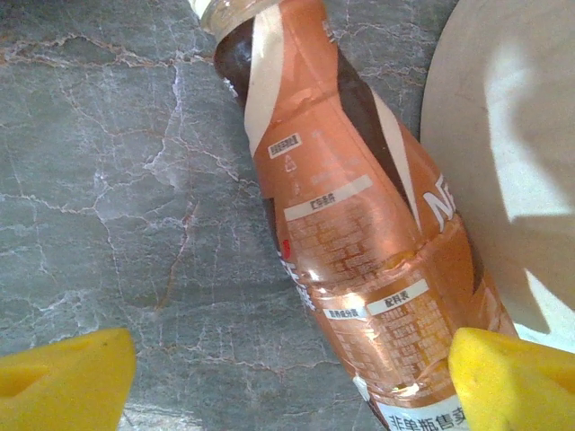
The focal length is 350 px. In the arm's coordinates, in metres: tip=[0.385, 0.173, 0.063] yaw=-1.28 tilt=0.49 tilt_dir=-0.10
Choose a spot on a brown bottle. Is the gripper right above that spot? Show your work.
Brown bottle: pixel (375, 250)
Spot straight below the gripper: (267, 301)
Offset right in the image ≈ 0.020 m
Offset up in the image ≈ 0.025 m
Image right, in the arm's axes = (cos(yaw), sin(yaw)) = (cos(-1.28), sin(-1.28)) = (0.287, -0.958)
Image up, in the arm's axes = (-sin(yaw), cos(yaw)) = (0.958, 0.287)
Move = offset right × image right + offset up × image up = 0.020 × (0.287, -0.958) + 0.025 × (0.958, 0.287) = (0.030, -0.012) m
Target = tip + move = (0.385, 0.173) + (0.030, -0.012) = (0.415, 0.161) m
Distance to move = √(0.030² + (-0.012)²) = 0.032 m
Lined up (within 0.02 m)? 0.032 ≥ 0.02, so no
